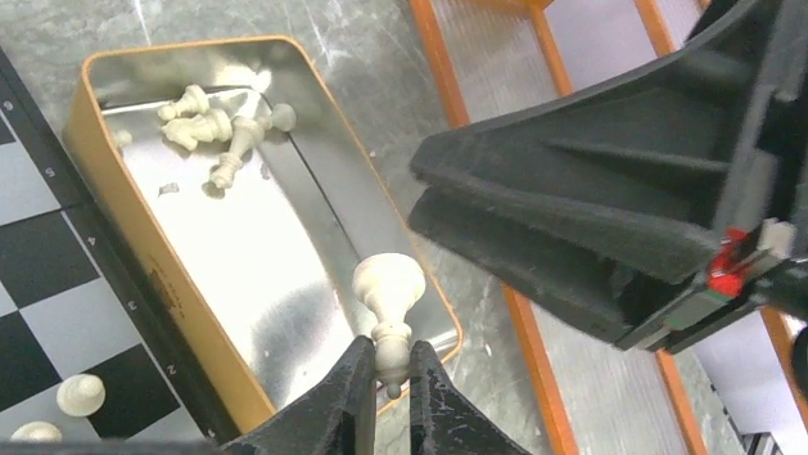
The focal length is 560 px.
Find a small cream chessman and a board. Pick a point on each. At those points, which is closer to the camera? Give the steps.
Small cream chessman: pixel (387, 278), depth ~ 14.4 cm
Board: pixel (17, 306), depth ~ 20.8 cm
Compare the depths: 14.4 < 20.8
Closer: small cream chessman
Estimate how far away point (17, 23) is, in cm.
25.7
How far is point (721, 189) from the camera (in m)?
0.13
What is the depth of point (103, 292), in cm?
22.8
